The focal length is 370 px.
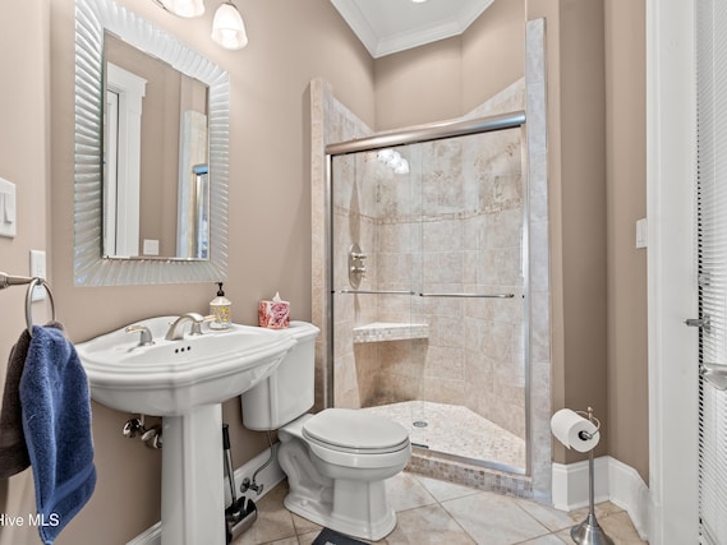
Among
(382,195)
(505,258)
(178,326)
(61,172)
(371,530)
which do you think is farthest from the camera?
(382,195)

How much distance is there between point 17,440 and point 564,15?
244 cm

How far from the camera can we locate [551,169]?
174 cm

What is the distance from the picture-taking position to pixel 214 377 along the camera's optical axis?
0.97 m

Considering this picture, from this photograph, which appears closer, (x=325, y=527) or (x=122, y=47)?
(x=122, y=47)

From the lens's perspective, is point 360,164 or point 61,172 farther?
point 360,164

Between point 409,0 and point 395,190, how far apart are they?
1.37 meters

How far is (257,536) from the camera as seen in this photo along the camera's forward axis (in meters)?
1.50

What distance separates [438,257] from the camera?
2572 mm

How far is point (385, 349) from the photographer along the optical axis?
2646mm

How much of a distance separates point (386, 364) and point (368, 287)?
1.88 ft

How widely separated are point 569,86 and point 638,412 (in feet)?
4.92

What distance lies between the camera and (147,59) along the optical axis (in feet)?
4.36

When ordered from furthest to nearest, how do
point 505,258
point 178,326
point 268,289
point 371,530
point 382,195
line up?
point 382,195, point 505,258, point 268,289, point 371,530, point 178,326

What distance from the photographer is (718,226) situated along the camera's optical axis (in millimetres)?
1139

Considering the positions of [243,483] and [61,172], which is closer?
[61,172]

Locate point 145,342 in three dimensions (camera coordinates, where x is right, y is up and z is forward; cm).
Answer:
(-73, -23, 119)

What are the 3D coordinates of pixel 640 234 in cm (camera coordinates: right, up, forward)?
(112, 16, 152)

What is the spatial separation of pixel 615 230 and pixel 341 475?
1.63 m

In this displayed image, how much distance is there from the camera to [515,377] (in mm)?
2238

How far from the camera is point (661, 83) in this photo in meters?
1.32

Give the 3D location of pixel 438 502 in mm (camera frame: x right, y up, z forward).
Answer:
(356, -1096, 1759)

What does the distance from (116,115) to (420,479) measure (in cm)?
213
